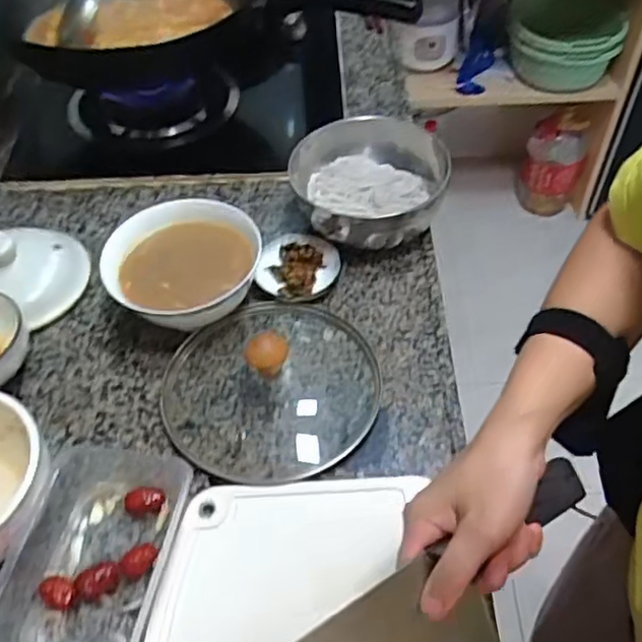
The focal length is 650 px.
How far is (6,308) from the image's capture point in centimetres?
67.3

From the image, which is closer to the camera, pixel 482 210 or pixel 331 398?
pixel 331 398

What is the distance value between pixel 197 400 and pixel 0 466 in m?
0.178

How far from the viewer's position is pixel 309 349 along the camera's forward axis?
66.0 cm

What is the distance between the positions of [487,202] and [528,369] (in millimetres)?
1552

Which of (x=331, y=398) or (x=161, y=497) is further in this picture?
(x=331, y=398)

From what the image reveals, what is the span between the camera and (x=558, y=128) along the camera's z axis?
5.809ft

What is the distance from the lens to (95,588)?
19.49 inches

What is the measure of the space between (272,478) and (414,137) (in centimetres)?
43.0

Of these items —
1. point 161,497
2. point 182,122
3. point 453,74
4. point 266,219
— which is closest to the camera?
point 161,497

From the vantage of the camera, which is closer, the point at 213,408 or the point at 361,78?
the point at 213,408

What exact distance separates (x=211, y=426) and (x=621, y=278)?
0.377 m

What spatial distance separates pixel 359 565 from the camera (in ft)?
1.748

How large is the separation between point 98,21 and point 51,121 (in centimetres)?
24.6

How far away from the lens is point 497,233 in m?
1.834

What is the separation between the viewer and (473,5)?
1.582 meters

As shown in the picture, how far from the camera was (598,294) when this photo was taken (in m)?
0.419

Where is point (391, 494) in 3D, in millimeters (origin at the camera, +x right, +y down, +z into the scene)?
(61, 149, 549)

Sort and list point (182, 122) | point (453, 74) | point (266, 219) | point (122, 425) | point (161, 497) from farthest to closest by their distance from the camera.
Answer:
point (453, 74) > point (182, 122) > point (266, 219) > point (122, 425) > point (161, 497)

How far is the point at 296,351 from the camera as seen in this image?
2.162 feet

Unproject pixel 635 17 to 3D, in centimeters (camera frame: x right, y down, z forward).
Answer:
(73.2, -70.2, 152.4)

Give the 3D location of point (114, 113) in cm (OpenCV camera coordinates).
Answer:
(-27.5, -27.5, 90.7)

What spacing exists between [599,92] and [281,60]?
3.185 feet
